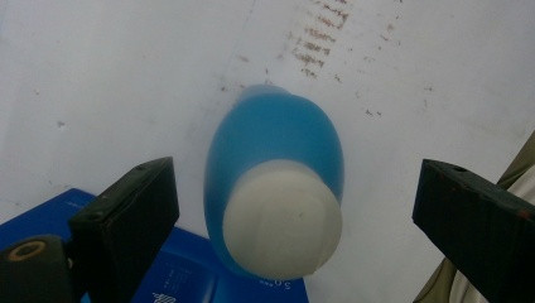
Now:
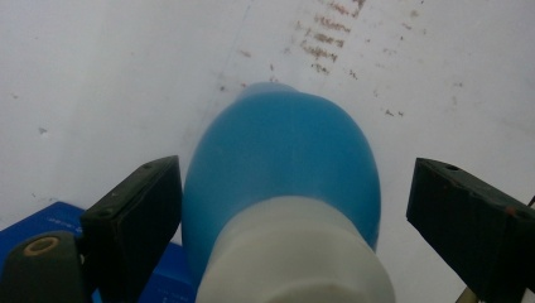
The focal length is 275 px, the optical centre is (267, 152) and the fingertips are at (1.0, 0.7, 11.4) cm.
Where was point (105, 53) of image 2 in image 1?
[119, 55]
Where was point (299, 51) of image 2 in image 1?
[291, 57]
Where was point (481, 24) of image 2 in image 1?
[447, 38]
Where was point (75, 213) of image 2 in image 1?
[88, 199]
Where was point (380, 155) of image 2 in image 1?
[361, 150]
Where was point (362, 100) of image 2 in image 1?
[346, 101]
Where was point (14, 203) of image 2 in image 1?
[32, 190]
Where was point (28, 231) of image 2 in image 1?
[45, 215]
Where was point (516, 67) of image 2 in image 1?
[478, 75]
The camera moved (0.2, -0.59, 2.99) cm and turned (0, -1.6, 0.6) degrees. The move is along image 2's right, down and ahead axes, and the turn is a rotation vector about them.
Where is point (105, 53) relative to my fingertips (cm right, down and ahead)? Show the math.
Match in image 1: (119, 55)
Lens distortion: small
Without the rotation = (119, 55) rotated by (0, 1.6, -0.6) degrees = (128, 58)
Shift in x = 128 - 105 = 23 px
Pixels from centre = 128 - 267 = -139 px
Depth = (focal length × move right - pixels from centre × move ahead) / shift = (275 × 0.2 - (-139) × 2.99) / 23 = (55 - (-415.61)) / 23 = 470.61 / 23 = 20.5 cm
Right of the camera = (x - centre x) × depth / focal length = (105 - 267) × 20.5 / 275 = -12.1 cm
Down from the camera = (y - centre y) × depth / focal length = (53 - 152) × 20.5 / 275 = -7.4 cm
Offset = (right, down, depth) - fingertips = (-12.1, -7.4, 20.5) - (1.0, 0.7, 11.4) = (-13.1, -8.1, 9.1) cm
Between the fingers? no
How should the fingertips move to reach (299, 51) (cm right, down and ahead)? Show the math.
Match in image 1: (291, 57)
Lens distortion: small
Without the rotation = (291, 57) rotated by (0, 1.6, -0.6) degrees = (298, 56)
Shift in y = 56 - 51 = 5 px, too small to triangulate
Depth ≈ 21.0 cm
Right of the camera = (x - centre x) × depth / focal length = (299 - 267) × 21.0 / 275 = 2.4 cm
Down from the camera = (y - centre y) × depth / focal length = (51 - 152) × 21.0 / 275 = -7.7 cm
Offset = (right, down, depth) - fingertips = (2.4, -7.7, 21.0) - (1.0, 0.7, 11.4) = (1.4, -8.4, 9.6) cm
Between the fingers? no
